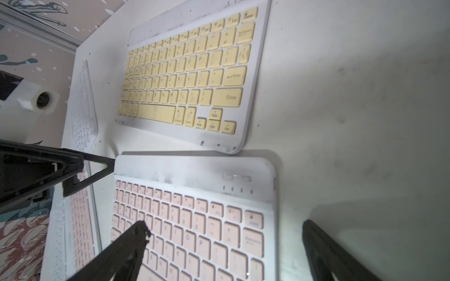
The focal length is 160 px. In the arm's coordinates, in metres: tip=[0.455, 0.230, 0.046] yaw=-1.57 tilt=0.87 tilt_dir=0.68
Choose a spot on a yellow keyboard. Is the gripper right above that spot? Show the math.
Yellow keyboard: at (186, 80)
Spot straight below the gripper: (249, 216)
Gap right in the image: about -0.067 m
Gap up in the image: about 0.120 m
Image right, in the arm's axes = (cos(yaw), sin(yaw)) = (cos(-1.57), sin(-1.57)) = (0.001, -1.000)
Image up, in the arm's axes = (-sin(yaw), cos(yaw)) = (1.000, 0.001)
Move = gap right * image right + gap up * image up = -0.067 * (0.001, -1.000) + 0.120 * (1.000, 0.001) = (0.120, 0.067) m
New position = tip + move = (0.455, 0.230) + (0.120, 0.067) = (0.575, 0.297) m
Length of the move = sqrt(0.120^2 + 0.067^2) = 0.137 m
Lined up (within 0.02 m)? 0.137 >= 0.02, so no
